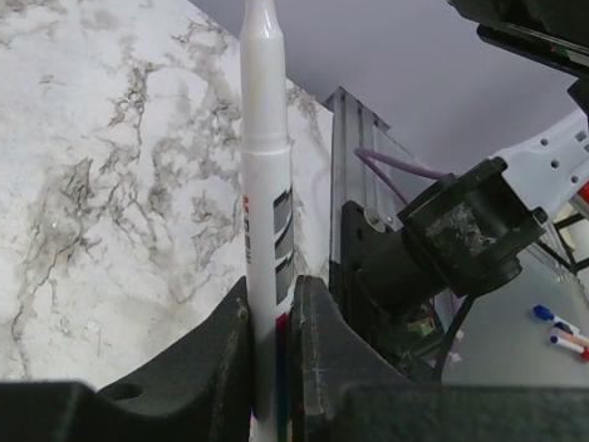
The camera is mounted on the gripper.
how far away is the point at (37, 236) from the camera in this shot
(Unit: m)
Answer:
Somewhere near 0.295 m.
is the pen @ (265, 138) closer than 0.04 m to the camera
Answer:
no
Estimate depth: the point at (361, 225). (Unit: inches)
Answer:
About 20.6 in from the camera.
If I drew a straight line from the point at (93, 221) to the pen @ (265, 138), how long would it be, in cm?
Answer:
They're about 25.2 cm apart.
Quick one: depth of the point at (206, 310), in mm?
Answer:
I'd estimate 345 mm.
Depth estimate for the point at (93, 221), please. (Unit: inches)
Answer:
Approximately 12.8 in.
